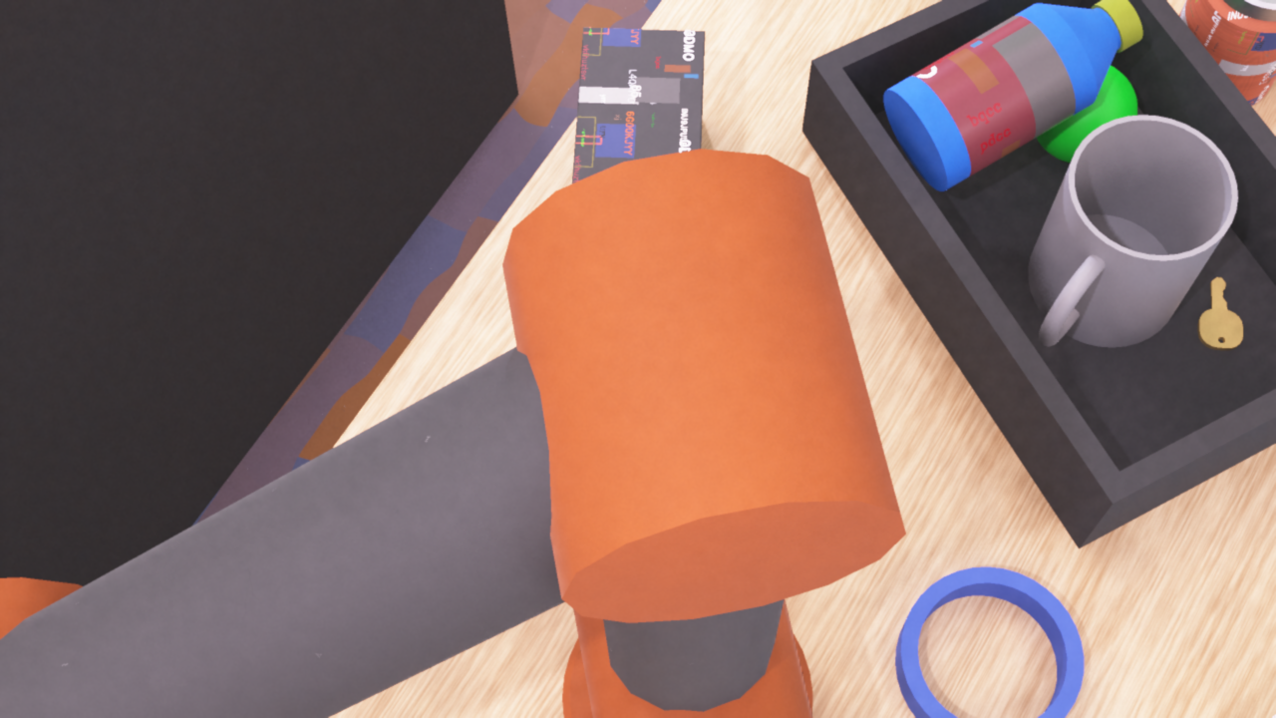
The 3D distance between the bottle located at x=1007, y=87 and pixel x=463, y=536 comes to 52.5 centimeters.
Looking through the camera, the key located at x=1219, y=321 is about 93.9 centimeters away.
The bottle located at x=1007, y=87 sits 88.2 centimeters from the camera.
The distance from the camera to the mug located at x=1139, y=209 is 95.2 centimeters.
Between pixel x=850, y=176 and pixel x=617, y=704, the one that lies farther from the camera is pixel x=850, y=176.
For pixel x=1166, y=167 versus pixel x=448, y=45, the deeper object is pixel x=448, y=45.
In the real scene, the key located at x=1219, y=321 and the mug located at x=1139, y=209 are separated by 7.8 centimeters, point to point.
